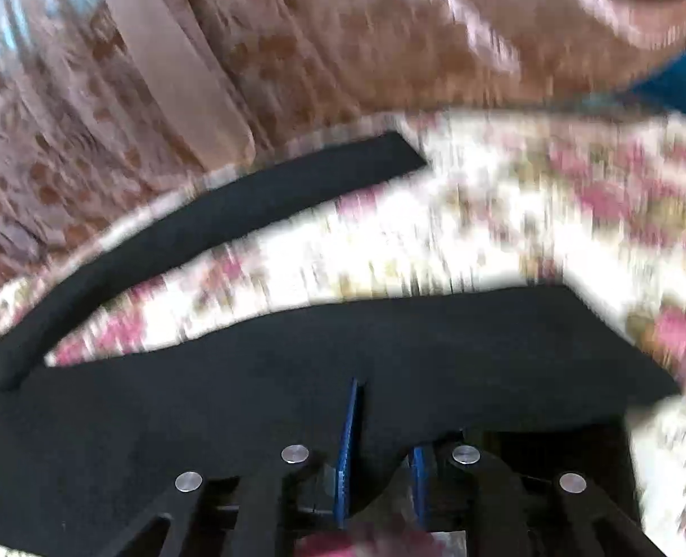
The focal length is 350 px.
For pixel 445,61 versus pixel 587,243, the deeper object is pixel 445,61.
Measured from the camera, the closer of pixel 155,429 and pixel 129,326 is pixel 155,429.
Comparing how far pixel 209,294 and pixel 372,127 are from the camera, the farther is pixel 372,127.
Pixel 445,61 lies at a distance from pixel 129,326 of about 49 centimetres.
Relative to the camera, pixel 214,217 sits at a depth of 35 centimetres.
